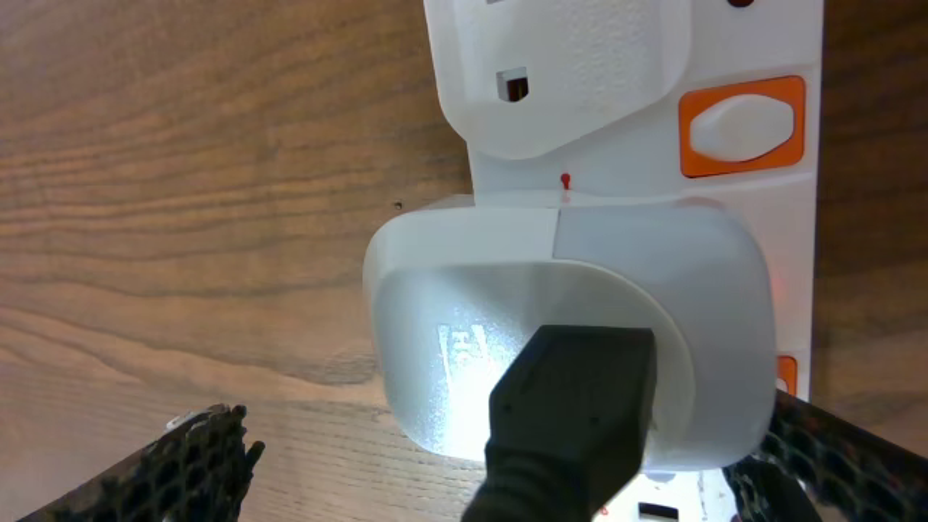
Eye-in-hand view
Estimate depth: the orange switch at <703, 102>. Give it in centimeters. About 8.3cm
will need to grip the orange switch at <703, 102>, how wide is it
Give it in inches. About 0.8in
